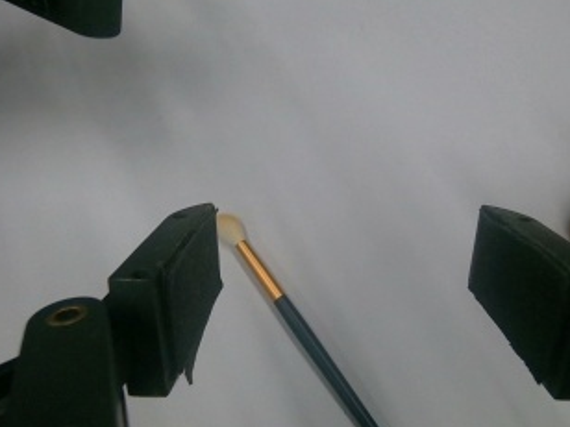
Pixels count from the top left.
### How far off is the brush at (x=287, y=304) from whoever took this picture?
19.4 cm

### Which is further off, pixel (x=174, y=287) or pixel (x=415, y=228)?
pixel (x=415, y=228)

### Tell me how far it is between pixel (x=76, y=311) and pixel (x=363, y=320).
15.0 cm

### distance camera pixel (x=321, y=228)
21.6 cm

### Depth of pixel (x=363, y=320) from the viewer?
19.6 cm

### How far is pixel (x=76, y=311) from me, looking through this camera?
7.1 cm

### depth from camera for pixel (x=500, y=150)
23.7 cm

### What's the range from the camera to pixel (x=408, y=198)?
22.4 cm

